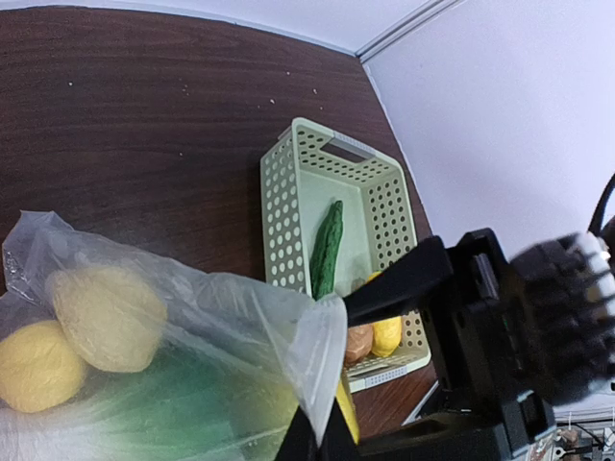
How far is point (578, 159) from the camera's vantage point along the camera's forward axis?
47.0 centimetres

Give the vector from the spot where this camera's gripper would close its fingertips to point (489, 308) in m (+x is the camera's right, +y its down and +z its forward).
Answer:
(0.071, -0.025, 0.025)

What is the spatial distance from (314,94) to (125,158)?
0.349 meters

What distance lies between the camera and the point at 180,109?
1.104ft

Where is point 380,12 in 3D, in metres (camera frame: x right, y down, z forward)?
(0.138, -0.488, 0.568)

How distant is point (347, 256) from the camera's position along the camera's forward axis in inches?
17.97

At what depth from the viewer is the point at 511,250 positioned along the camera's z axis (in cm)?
60.0

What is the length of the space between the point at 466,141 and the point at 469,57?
0.629ft

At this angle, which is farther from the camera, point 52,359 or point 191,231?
point 191,231

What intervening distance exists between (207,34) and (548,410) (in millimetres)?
541

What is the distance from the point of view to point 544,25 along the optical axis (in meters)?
0.439

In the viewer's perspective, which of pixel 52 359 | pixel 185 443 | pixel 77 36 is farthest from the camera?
pixel 77 36

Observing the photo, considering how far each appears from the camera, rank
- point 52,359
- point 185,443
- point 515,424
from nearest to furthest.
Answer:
point 515,424
point 52,359
point 185,443

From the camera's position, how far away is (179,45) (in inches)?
13.96

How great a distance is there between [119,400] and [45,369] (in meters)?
0.060

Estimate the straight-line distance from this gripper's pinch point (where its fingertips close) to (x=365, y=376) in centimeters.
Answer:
25.5

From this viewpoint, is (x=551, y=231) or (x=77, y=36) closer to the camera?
(x=77, y=36)

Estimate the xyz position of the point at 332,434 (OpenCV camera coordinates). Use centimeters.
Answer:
(0.4, 4.7, 6.9)

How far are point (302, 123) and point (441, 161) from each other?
0.442 m

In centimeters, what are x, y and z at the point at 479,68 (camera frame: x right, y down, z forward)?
(34.9, -36.5, 56.1)

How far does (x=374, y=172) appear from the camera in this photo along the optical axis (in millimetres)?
473

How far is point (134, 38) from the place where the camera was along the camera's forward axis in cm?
30.9

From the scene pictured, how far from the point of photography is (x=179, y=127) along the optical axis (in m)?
0.331

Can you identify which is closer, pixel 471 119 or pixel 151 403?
pixel 151 403

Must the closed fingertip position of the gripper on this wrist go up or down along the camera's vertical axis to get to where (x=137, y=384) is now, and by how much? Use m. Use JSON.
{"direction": "down", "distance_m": 0.051}

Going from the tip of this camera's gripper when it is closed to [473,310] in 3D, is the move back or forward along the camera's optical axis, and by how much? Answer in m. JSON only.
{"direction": "forward", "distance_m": 0.026}

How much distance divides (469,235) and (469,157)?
0.579m
